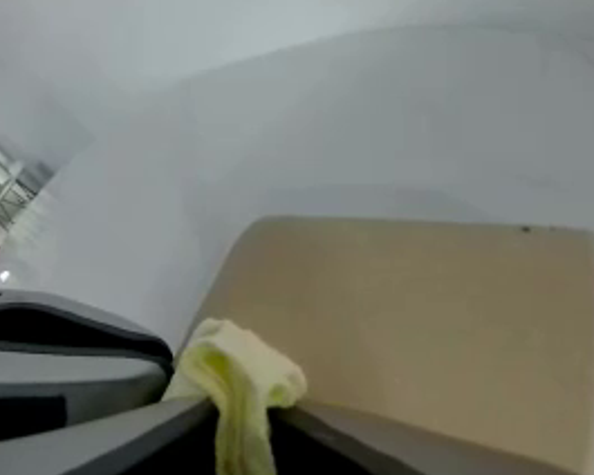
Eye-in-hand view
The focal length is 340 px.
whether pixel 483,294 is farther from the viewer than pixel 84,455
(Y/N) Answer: Y.
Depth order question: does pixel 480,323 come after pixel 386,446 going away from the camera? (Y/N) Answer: Y.
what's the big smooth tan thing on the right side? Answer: flat panel with a rounded corner
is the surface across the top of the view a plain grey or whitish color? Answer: yes, light grey
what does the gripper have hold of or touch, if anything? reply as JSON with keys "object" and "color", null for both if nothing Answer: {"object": "cloth", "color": "pale yellow"}
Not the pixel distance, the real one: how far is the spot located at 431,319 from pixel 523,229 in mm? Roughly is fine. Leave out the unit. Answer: 48
